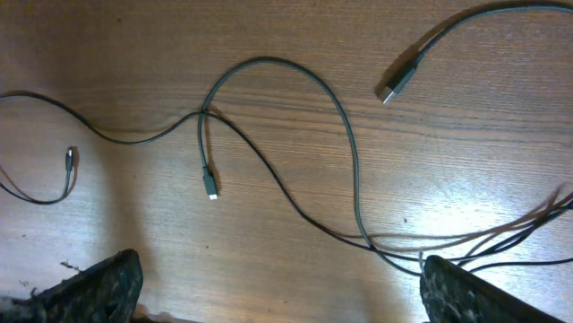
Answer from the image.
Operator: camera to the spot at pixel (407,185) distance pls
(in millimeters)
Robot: approx. 292 millimeters
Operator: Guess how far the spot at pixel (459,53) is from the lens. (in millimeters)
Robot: approx. 243 millimeters
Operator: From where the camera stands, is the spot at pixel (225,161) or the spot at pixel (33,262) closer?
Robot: the spot at pixel (225,161)
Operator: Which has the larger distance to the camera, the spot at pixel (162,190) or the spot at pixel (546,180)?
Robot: the spot at pixel (162,190)
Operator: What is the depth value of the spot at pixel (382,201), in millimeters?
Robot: approx. 303 millimeters
